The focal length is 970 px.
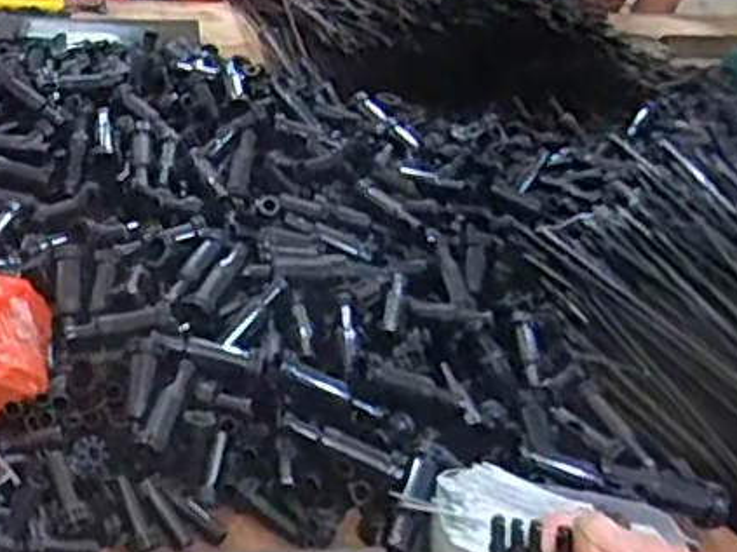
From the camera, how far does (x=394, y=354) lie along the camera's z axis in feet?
1.952

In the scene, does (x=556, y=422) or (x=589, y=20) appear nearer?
(x=556, y=422)

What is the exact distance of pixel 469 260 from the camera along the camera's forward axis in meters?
0.731

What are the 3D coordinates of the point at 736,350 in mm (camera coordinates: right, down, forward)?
(217, 44, 667)

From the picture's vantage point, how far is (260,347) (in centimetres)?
58.9

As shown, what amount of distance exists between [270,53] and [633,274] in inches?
22.63

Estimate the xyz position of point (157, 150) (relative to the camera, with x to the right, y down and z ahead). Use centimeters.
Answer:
(-15.7, -9.4, 71.3)

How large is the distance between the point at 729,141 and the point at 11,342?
0.792m

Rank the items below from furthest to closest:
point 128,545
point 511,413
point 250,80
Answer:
point 250,80 → point 511,413 → point 128,545

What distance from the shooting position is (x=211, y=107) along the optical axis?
31.13 inches

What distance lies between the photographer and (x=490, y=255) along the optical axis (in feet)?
2.409

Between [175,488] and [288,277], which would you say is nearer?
[175,488]

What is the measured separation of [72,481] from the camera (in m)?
0.476

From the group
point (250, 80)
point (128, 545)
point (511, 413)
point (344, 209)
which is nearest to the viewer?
point (128, 545)

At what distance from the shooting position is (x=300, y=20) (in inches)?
44.77

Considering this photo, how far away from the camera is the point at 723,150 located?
104.5cm

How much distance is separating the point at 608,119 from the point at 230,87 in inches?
20.55

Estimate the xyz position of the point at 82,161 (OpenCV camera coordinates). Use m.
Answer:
(-0.213, -0.086, 0.701)

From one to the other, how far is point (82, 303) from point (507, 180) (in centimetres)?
42.0

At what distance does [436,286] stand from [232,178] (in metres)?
0.163

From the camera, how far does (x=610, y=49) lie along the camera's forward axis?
1.173 m

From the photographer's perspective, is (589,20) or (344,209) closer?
(344,209)

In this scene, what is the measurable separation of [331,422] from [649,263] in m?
0.291
